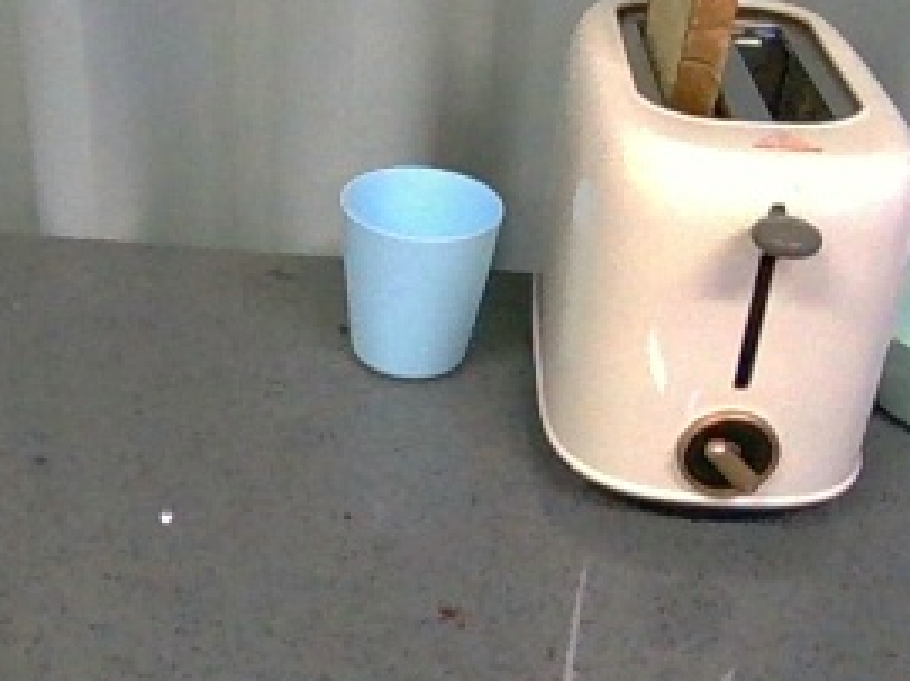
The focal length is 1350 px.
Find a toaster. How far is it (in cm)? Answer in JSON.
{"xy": [712, 308], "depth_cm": 50.8}
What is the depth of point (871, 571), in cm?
54.8
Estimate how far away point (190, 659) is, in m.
0.49
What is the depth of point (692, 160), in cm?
49.3
